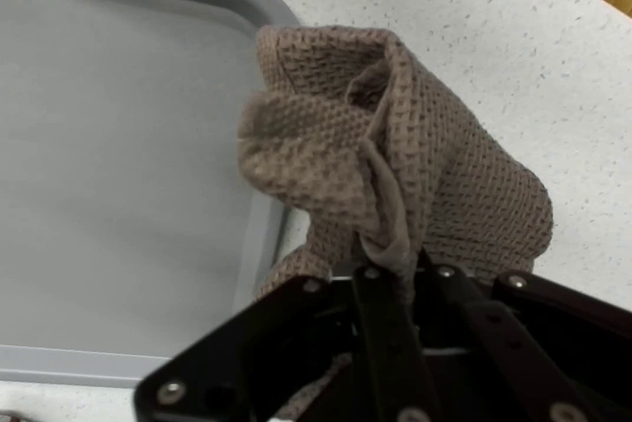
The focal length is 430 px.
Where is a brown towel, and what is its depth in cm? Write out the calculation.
Position in the image: (366, 145)
Opposite edges: (390, 269), (402, 44)
Size in pixels = sqrt((402 - 390)**2 + (269 - 44)**2) = 225 px
Physical size ~ 6.8 cm
Distance = focal length * physical size / size in pixels = 430 * 6.8 / 225 = 13.0 cm
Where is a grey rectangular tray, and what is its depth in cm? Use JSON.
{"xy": [101, 226], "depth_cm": 28.9}
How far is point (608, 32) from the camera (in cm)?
26.5
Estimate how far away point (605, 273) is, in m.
0.35
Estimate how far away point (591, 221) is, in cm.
32.8
